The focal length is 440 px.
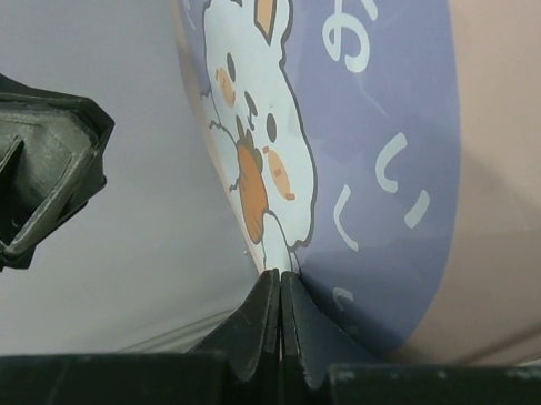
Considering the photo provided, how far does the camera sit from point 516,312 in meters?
0.064

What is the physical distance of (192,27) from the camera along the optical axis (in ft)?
0.565

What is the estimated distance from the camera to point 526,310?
0.204ft

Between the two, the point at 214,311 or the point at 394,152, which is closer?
the point at 394,152

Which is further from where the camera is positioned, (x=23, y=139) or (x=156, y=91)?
(x=156, y=91)

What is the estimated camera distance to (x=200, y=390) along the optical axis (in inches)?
1.26

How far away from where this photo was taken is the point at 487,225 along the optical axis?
0.063m

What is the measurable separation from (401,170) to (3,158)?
0.165 m

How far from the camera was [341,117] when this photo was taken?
9.1 centimetres

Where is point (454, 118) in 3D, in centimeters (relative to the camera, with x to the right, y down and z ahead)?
(2.7, -1.2, 6.3)

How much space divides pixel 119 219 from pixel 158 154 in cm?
10.8

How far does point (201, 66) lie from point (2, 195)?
0.338ft

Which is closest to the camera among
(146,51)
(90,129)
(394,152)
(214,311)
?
(394,152)

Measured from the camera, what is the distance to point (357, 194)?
0.094 m

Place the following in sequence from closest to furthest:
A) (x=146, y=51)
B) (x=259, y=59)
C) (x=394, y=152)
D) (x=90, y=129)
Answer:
(x=394, y=152), (x=259, y=59), (x=90, y=129), (x=146, y=51)

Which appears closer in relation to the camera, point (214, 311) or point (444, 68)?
point (444, 68)

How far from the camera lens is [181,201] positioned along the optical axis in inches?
23.75

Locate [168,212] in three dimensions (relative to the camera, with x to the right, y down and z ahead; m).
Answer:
(-0.140, 0.014, 0.606)

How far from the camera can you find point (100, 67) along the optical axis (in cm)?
45.4

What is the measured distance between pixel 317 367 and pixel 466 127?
4.3 cm

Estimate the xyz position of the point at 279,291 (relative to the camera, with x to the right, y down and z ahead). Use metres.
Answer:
(0.003, 0.025, 0.123)

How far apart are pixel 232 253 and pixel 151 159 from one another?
0.754 ft

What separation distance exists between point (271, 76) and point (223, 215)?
1.775 feet
